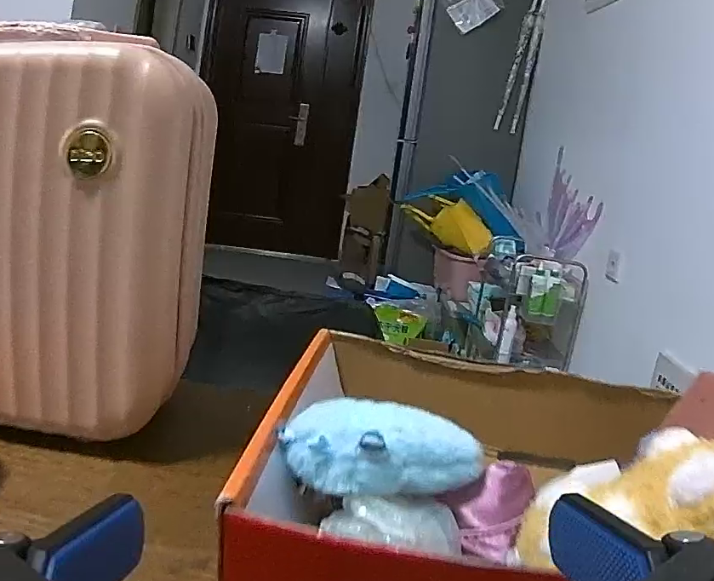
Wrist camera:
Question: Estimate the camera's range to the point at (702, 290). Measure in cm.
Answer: Approx. 128.0 centimetres.

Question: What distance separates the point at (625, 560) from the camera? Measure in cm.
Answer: Approx. 10.2 centimetres.

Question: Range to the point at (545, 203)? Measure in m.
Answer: Approx. 2.467 metres.

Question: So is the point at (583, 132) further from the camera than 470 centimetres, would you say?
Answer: No.

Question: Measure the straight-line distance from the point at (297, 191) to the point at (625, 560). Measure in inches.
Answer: Approx. 185.3 inches.

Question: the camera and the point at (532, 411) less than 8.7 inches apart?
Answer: No.

